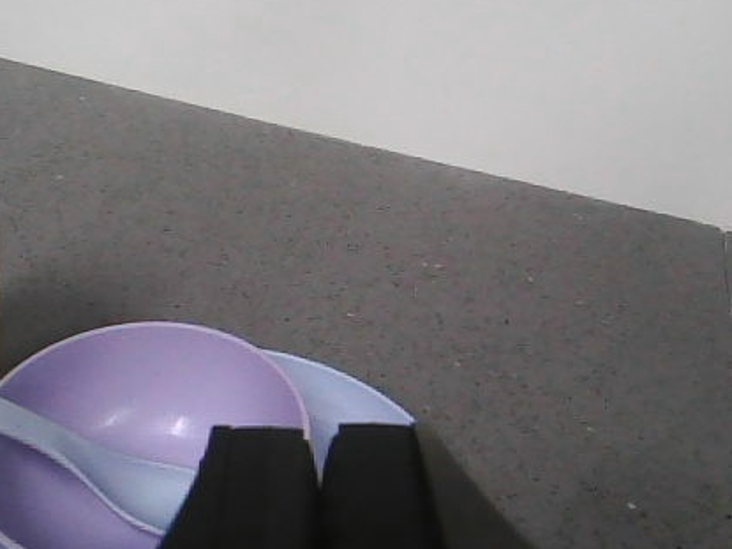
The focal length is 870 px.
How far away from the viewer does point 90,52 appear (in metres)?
0.721

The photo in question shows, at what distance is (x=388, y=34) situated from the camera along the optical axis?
639mm

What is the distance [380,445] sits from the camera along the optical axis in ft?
0.364

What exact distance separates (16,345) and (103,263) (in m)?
0.084

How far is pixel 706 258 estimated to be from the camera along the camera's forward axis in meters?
0.610

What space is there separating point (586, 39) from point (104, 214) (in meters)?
0.345

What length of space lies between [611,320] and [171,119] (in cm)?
37.3

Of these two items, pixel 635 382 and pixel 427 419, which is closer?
pixel 427 419

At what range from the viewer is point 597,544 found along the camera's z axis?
15.75 inches

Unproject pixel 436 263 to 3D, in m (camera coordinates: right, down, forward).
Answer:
(0.046, -0.007, 0.566)

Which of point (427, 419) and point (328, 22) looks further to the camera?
point (328, 22)

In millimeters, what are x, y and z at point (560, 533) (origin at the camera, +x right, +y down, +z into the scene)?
(87, 116, 402)

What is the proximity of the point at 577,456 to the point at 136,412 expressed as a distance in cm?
21.6

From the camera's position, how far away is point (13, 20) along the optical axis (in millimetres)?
725

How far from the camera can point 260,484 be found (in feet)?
0.320

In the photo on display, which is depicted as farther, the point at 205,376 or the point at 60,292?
the point at 60,292

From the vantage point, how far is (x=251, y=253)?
55.3 cm

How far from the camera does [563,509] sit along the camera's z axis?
0.414 meters

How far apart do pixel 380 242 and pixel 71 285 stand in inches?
7.81

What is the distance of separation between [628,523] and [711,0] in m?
0.342

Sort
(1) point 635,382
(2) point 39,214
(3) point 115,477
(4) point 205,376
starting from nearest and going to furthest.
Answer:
(3) point 115,477, (4) point 205,376, (1) point 635,382, (2) point 39,214

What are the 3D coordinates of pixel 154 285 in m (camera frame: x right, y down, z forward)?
(-0.126, 0.006, 0.515)

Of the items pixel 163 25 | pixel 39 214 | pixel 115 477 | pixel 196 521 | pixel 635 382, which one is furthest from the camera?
pixel 163 25
